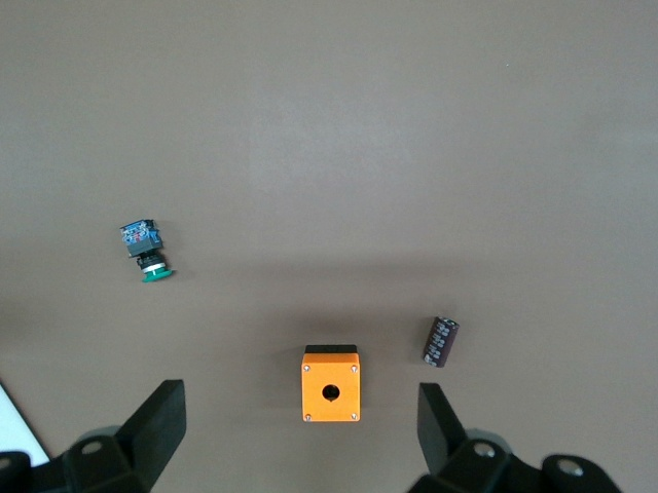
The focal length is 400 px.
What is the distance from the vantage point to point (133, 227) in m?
0.503

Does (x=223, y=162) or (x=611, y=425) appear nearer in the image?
(x=223, y=162)

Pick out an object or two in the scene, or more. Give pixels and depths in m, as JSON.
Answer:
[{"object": "orange box", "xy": [331, 383], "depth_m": 0.497}]

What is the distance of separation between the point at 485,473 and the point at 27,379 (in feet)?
2.216

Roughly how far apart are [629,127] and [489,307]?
29.3cm

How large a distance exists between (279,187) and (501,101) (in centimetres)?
30.6

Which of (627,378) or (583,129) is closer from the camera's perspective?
(583,129)

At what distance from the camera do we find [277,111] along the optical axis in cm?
50.9

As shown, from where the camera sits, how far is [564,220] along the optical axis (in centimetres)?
52.6

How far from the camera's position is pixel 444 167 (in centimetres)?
51.8

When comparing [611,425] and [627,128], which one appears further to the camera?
[611,425]

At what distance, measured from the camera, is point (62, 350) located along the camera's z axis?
21.85 inches

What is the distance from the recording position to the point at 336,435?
573 millimetres

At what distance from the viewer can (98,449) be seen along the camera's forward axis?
105 millimetres

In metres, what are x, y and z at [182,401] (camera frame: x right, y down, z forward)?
(-0.057, 0.058, 0.150)

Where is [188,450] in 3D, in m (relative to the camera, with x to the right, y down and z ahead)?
(-0.209, 0.296, 0.577)

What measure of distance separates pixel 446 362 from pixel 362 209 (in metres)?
0.245

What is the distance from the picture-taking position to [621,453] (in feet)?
1.881
